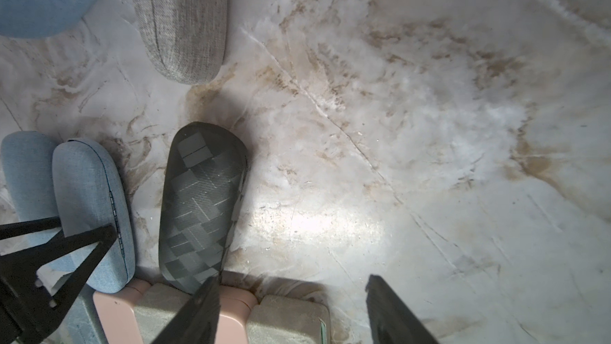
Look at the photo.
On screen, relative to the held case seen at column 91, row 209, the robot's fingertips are lower.
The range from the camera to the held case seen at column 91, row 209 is 0.216 m.
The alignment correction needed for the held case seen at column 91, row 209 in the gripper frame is 0.191 m to the left and 0.049 m down.
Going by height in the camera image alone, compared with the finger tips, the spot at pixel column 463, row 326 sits lower.
